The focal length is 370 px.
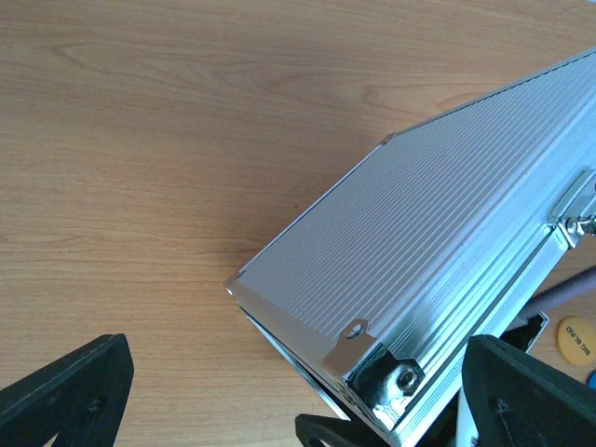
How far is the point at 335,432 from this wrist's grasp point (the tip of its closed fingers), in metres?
0.136

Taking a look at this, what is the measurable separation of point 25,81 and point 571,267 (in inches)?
23.16

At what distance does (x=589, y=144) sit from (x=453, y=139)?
0.080 metres

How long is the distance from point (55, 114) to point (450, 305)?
1.205 ft

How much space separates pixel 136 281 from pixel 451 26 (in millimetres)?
461

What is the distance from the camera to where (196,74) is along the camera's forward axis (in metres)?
0.365

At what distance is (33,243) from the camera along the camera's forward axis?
0.996 ft

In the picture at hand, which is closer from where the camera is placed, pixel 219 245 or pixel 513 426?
pixel 513 426

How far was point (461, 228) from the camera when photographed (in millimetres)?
127

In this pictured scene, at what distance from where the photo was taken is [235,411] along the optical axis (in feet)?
1.000

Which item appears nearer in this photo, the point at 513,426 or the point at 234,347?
the point at 513,426

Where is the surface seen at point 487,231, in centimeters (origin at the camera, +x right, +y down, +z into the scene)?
(6.5, 0.2, 12.1)

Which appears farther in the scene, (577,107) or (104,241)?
(104,241)

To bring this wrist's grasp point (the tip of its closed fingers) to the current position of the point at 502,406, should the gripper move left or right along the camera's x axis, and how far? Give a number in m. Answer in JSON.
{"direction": "right", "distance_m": 0.045}

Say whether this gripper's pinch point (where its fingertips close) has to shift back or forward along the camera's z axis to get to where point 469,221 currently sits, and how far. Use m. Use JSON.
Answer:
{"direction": "forward", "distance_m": 0.032}

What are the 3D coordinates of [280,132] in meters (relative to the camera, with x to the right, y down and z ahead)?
(-0.014, -0.094, 0.369)

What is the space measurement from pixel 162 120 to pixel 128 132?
0.033 metres

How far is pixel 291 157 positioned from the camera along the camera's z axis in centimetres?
36.5

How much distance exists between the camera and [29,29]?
13.51 inches

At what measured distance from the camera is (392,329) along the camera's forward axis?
0.362ft

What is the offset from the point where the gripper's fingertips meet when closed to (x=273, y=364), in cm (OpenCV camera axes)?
(-1.9, 8.8, 22.3)

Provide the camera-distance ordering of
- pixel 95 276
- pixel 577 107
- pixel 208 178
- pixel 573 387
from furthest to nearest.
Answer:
pixel 208 178 → pixel 95 276 → pixel 577 107 → pixel 573 387

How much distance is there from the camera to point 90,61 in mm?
348

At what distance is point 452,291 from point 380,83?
1.130 feet

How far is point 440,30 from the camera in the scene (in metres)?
0.440

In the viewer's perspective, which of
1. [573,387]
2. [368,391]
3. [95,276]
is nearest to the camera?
[573,387]

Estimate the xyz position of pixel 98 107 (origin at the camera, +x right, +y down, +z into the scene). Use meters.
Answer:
(-0.184, -0.111, 0.339)
